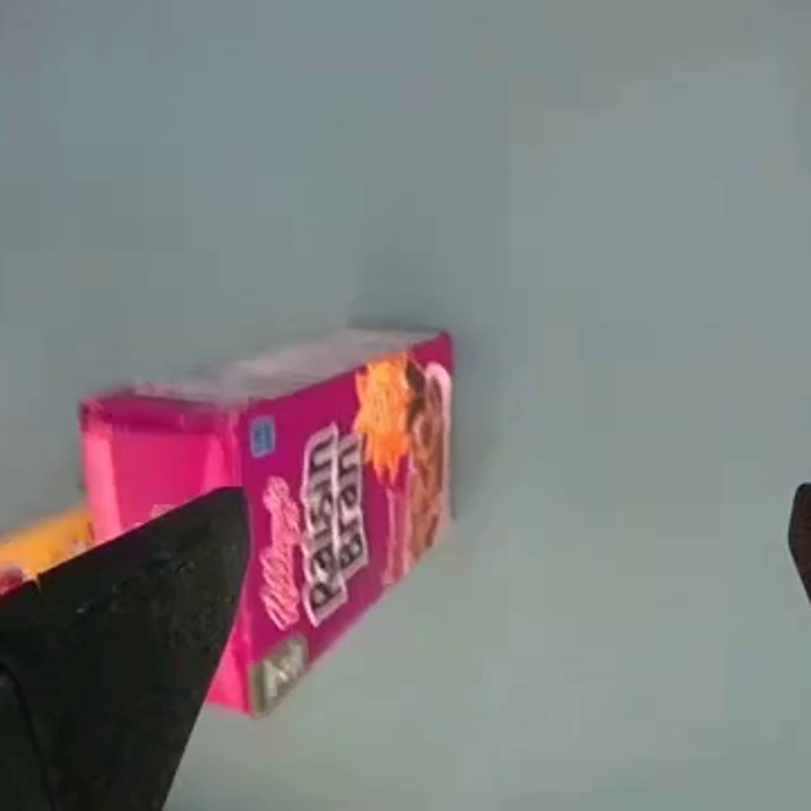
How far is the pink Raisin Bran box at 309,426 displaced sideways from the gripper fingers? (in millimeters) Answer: Left by 47 millimeters
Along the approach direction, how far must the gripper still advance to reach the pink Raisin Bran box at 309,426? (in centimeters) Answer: Approx. 6.2 centimeters
